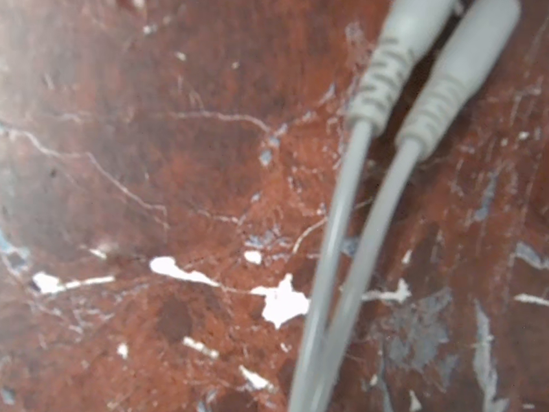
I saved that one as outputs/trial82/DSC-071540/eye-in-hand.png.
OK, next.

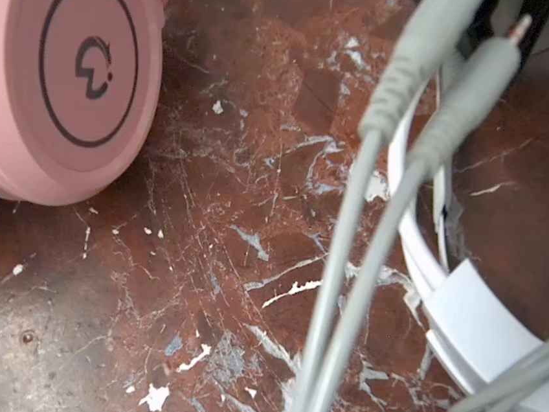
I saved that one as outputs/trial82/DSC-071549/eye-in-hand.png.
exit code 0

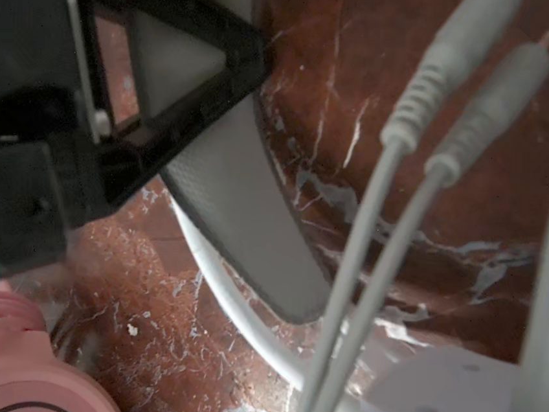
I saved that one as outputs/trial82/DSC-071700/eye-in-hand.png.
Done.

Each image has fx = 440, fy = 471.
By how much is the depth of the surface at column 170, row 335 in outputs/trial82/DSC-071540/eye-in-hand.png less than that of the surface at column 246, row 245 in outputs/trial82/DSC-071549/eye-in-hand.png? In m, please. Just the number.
0.105
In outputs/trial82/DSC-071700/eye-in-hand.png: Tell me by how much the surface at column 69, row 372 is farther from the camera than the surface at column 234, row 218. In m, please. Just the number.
0.054
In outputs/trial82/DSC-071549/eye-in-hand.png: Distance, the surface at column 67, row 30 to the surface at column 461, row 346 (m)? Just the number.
0.153
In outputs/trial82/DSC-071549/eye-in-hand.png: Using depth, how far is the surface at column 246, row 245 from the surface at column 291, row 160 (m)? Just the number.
0.043
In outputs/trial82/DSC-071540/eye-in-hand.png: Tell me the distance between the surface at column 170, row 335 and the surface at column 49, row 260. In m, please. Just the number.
0.027
